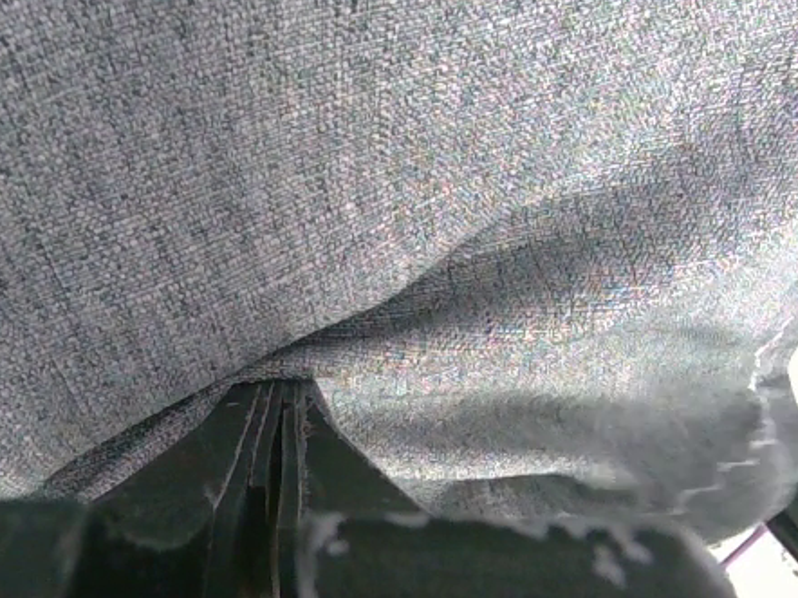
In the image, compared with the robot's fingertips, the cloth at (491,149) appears higher.
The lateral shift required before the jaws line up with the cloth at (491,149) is 3.7 cm right.
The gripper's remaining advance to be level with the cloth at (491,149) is 1.8 cm.
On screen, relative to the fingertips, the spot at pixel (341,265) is higher.
